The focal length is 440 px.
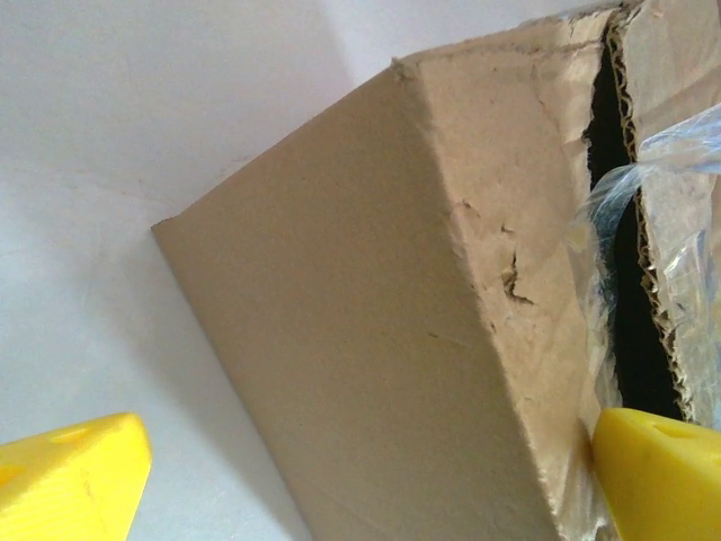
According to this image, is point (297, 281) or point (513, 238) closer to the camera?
point (513, 238)

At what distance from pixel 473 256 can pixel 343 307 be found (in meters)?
0.040

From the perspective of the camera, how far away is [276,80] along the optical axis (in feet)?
0.742

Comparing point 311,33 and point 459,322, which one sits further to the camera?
point 311,33

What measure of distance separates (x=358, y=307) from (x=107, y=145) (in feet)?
0.476

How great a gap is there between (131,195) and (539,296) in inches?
6.65

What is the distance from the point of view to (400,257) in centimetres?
8.1

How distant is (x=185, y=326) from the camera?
0.193 m

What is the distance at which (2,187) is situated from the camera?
0.160m

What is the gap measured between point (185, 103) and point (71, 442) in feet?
0.537

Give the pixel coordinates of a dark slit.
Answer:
(632, 328)

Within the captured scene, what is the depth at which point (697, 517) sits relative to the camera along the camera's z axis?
66mm

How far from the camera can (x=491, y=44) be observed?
0.074 m

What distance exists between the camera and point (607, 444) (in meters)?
0.088

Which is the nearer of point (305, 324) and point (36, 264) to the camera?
point (305, 324)

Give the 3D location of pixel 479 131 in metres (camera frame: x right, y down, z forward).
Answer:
(0.019, -0.023, 0.072)

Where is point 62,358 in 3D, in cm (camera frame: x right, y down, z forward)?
(-11.4, 3.4, 16.7)

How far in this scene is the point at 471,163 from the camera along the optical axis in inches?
2.79
